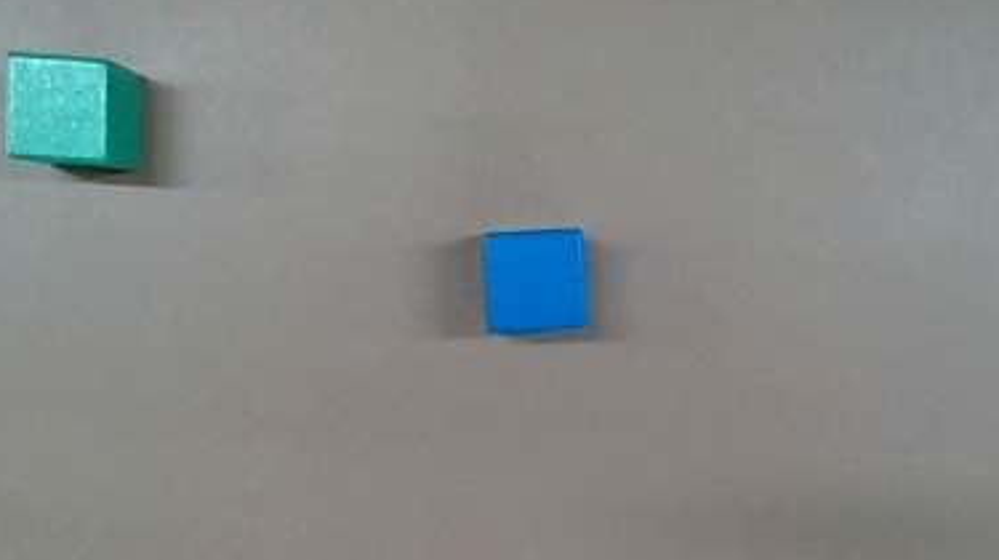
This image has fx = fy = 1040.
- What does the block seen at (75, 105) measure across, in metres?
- Approximately 0.065 m
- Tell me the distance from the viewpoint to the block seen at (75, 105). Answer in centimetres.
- Approximately 48.7 cm
